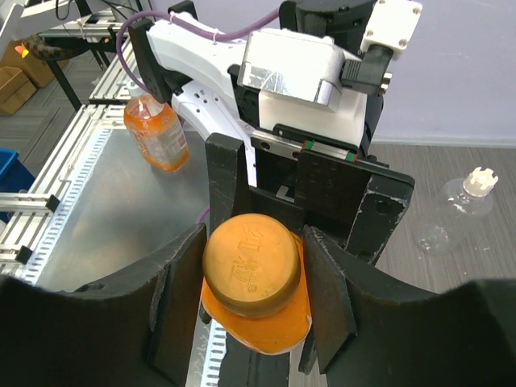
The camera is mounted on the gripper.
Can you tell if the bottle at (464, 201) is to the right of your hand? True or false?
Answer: true
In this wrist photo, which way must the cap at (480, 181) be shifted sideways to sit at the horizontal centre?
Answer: left
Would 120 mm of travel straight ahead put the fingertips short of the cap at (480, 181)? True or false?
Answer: true
